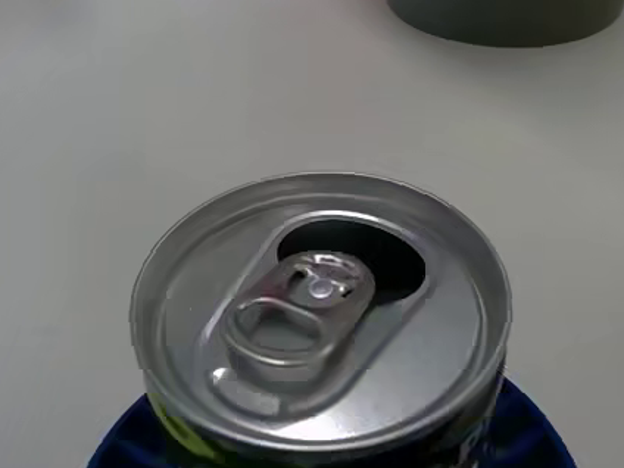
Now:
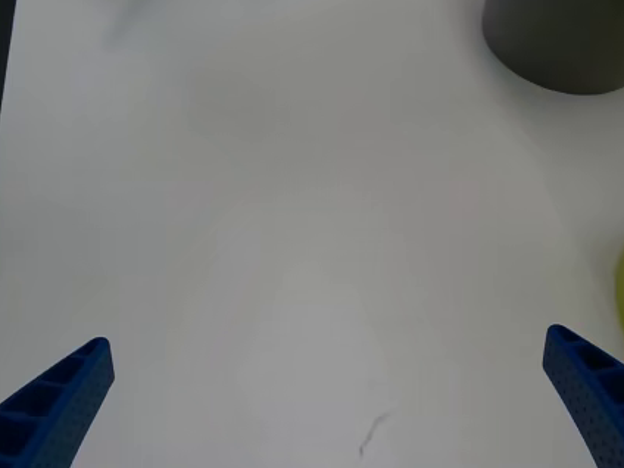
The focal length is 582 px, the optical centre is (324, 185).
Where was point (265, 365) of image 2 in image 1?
out of view
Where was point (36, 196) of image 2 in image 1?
out of view
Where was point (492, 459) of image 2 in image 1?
out of view
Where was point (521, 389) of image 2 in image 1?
out of view
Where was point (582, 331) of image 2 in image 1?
out of view
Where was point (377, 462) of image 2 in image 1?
out of view
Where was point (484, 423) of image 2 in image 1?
out of view
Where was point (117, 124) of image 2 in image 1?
out of view
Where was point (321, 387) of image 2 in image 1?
out of view
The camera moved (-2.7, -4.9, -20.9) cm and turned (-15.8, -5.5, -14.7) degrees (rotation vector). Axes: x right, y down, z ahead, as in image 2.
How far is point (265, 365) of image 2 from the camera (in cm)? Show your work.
In image 1: out of view, so can't triangulate
Estimated depth ≈ 36.0 cm
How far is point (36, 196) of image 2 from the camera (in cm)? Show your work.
In image 1: out of view, so can't triangulate
Estimated depth ≈ 41.8 cm
